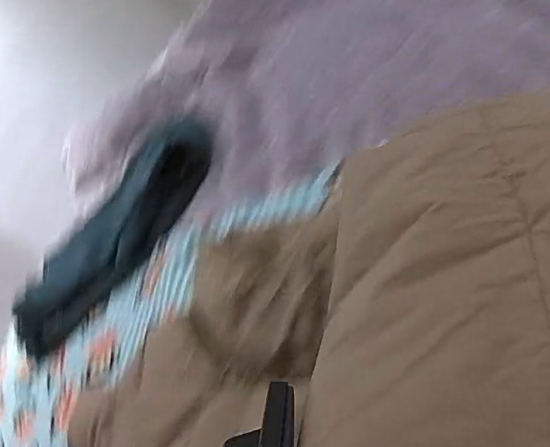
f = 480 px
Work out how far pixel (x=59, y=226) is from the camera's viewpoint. It's roughly 1799 millimeters from the lens.
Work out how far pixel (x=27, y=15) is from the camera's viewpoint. It's roughly 1871 millimeters from the lens.
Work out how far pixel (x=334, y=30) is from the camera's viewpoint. It's roughly 649 millimeters from the lens.
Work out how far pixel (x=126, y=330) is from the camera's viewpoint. It's roughly 542 millimeters from the lens.
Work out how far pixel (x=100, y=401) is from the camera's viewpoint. It's roughly 393 millimeters from the lens.
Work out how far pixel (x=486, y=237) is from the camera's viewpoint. It's roughly 100 millimeters from the lens.
